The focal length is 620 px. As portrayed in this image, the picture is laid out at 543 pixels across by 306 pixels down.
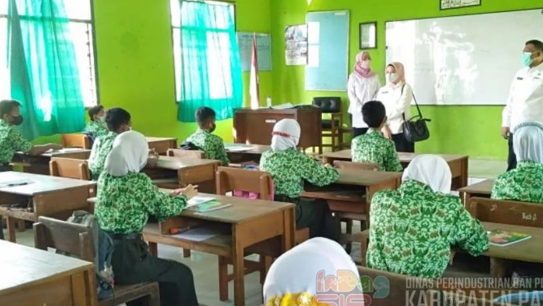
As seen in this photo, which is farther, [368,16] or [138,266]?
[368,16]

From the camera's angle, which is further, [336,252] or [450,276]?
[450,276]

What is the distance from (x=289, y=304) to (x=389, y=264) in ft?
4.22

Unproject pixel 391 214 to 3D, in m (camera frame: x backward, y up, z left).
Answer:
(-2.29, -0.23, -0.44)

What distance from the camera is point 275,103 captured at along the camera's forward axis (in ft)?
34.6

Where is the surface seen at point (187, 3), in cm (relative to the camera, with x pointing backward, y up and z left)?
(-900, 211, 118)

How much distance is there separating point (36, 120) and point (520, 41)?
19.6 feet

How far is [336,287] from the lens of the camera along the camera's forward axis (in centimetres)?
115

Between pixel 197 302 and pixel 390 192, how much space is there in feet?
4.51

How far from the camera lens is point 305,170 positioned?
160 inches

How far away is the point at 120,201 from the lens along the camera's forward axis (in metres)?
3.03

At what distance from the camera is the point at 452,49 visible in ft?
27.8

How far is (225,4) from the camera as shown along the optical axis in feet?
31.5

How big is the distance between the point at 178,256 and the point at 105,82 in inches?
154

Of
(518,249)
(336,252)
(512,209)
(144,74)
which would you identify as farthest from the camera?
(144,74)

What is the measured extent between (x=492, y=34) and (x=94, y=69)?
514 cm

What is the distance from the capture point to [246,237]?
315 cm

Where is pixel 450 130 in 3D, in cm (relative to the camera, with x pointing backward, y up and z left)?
(-869, 32, -253)

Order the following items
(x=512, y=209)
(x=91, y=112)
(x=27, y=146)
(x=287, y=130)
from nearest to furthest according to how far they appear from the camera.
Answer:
(x=512, y=209) < (x=287, y=130) < (x=27, y=146) < (x=91, y=112)

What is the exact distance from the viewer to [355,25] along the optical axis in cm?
946

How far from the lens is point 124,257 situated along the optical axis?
9.43ft

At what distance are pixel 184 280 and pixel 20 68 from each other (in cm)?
495

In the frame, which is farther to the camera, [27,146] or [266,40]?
[266,40]
